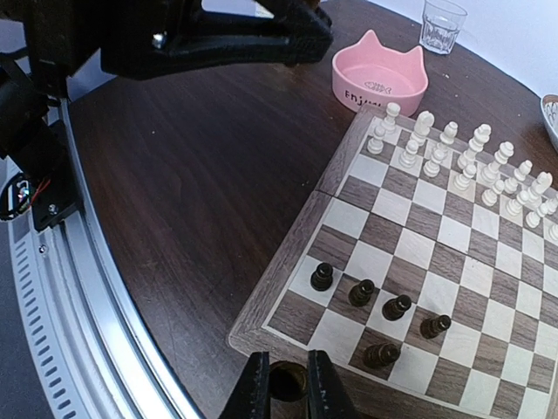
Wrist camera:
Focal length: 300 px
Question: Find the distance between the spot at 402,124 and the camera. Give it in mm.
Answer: 297 millimeters.

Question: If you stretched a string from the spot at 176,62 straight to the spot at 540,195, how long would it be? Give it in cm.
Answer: 35.3 centimeters.

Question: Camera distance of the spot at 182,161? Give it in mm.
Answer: 306 millimeters.

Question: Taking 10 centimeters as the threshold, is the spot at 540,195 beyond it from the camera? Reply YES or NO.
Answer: YES.

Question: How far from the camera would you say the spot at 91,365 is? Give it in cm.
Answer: 18.7 centimeters.

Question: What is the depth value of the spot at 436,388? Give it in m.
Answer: 0.160 meters.

